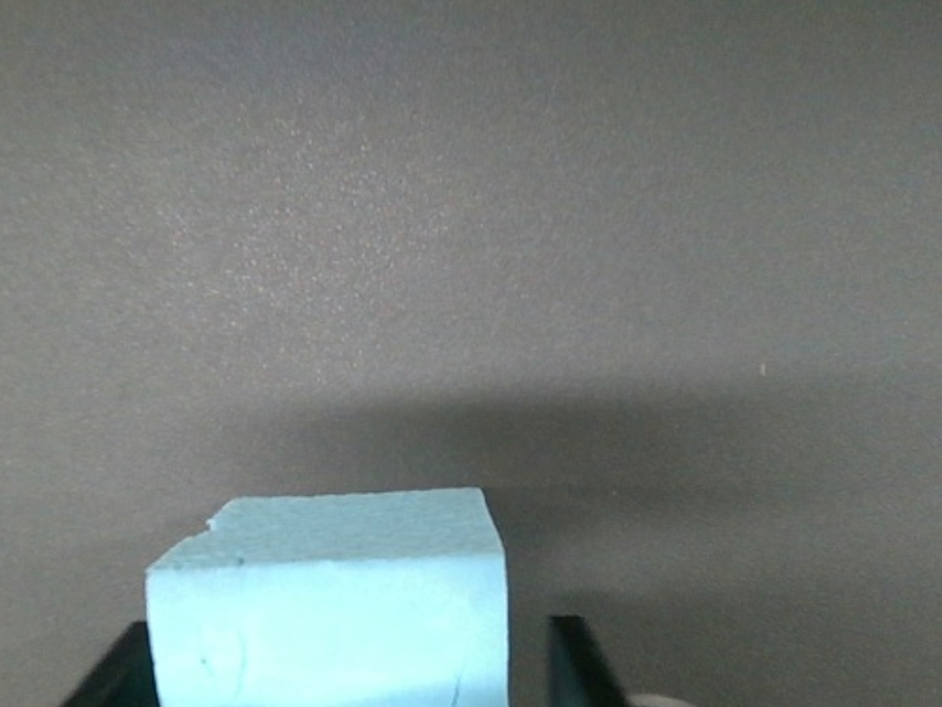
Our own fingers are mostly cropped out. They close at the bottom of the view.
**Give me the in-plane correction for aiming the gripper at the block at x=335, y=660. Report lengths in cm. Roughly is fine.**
left: 0; up: 3

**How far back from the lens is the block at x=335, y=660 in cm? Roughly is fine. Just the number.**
11

